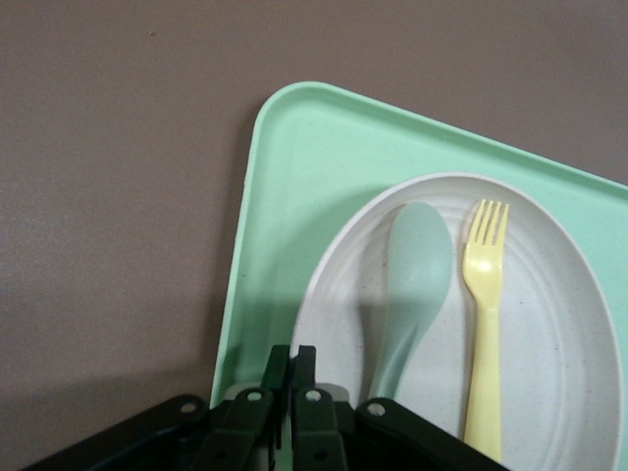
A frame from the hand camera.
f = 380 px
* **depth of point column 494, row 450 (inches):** 7.6
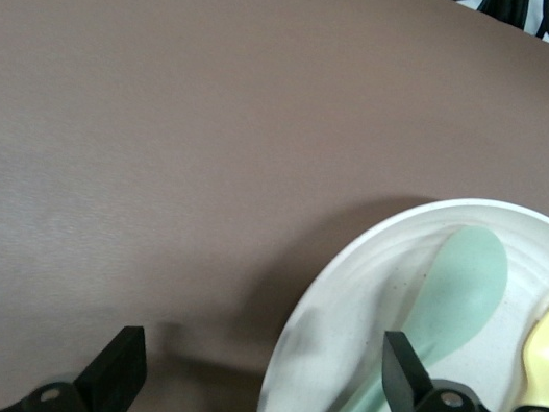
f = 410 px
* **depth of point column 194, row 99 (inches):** 7.4
